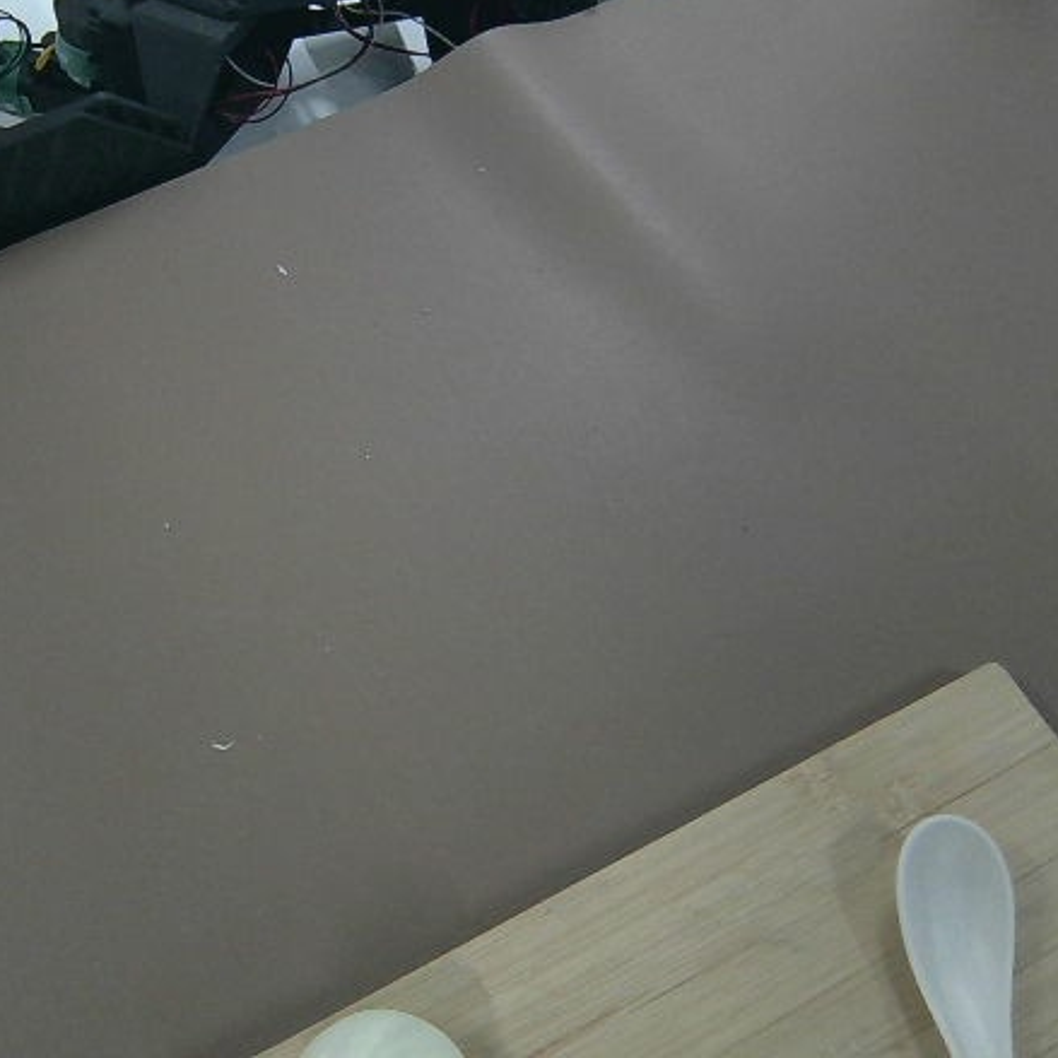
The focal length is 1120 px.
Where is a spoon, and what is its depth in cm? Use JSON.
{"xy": [962, 924], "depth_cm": 35.1}
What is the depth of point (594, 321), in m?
0.499
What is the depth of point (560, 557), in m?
0.445
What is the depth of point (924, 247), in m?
0.516
